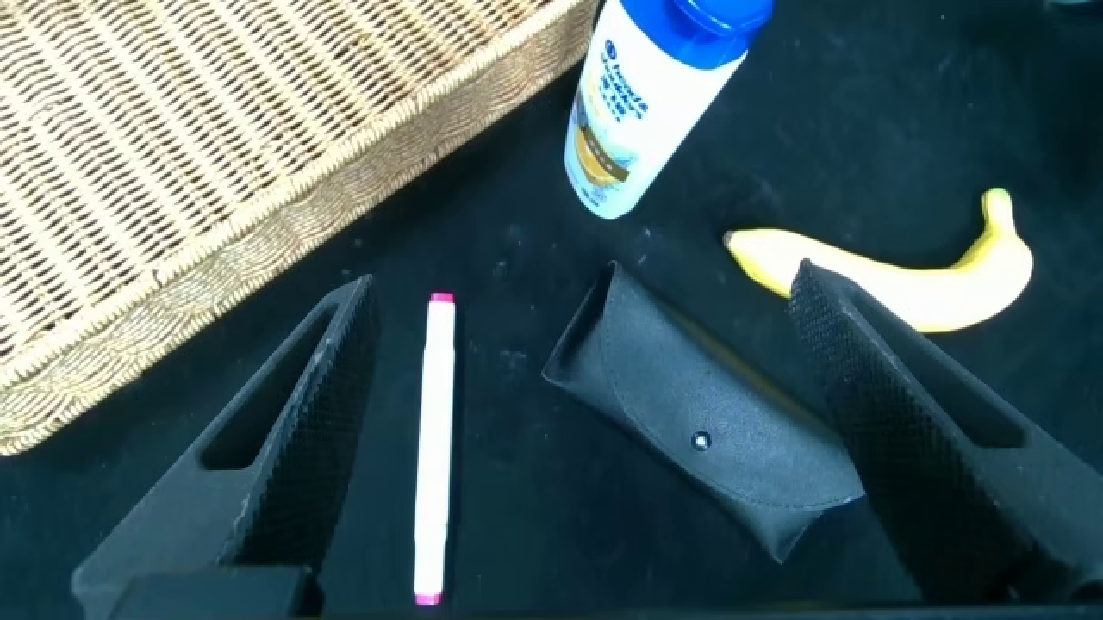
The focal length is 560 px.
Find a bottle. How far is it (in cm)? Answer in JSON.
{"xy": [667, 43], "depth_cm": 17.9}
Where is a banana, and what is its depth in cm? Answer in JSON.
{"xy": [948, 298], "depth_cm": 30.1}
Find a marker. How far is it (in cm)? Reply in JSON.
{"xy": [438, 369], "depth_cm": 28.8}
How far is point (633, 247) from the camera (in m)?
0.320
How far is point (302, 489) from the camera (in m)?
0.081
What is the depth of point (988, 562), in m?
0.070
